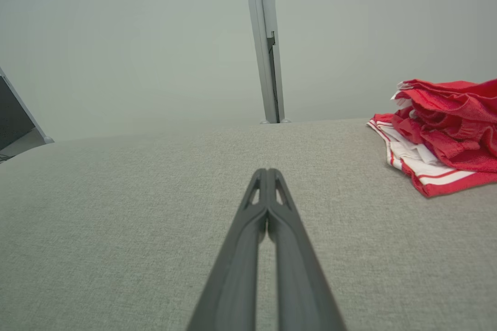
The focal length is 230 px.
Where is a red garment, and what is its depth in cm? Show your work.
Position in the image: (478, 128)
Edge pixels: (476, 171), (484, 82)
Apparent size = √((484 − 476)² + (171 − 82)²) = 89 px
Actual size ≈ 9.3 cm
Distance = focal length × actual size / apparent size = 230 × 9.3 / 89 = 24.0 cm
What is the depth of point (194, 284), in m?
0.19
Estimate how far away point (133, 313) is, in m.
0.17
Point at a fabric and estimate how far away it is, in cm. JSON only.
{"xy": [106, 209], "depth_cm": 27.2}
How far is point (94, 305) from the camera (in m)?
0.18
